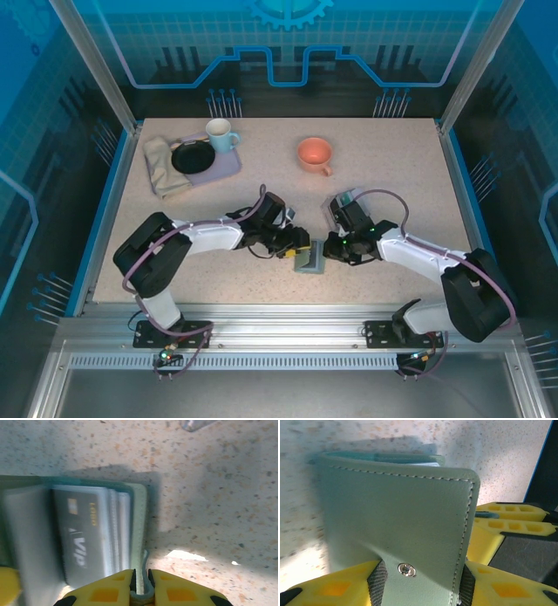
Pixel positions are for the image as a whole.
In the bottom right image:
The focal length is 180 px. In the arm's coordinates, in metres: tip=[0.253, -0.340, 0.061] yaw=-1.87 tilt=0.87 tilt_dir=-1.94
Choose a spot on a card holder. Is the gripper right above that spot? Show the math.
Card holder: pixel (400, 531)
Where the gripper would land: (421, 569)
Error right in the picture ≈ -0.006 m
Error up in the picture ≈ 0.024 m
Picture right, in the arm's axes = (cos(yaw), sin(yaw)) = (cos(-1.87), sin(-1.87)) = (-0.295, -0.956)
Picture up, in the arm's axes = (-sin(yaw), cos(yaw)) = (0.956, -0.295)
Move = error right * picture right + error up * picture up = -0.006 * (-0.295, -0.956) + 0.024 * (0.956, -0.295) = (0.025, -0.001) m
Goal = tip + move = (0.253, -0.340) + (0.025, -0.001) = (0.278, -0.341) m
Length of the move = sqrt(0.025^2 + (-0.001)^2) = 0.025 m
Lined up (within 0.02 m)? 0.025 >= 0.02, so no
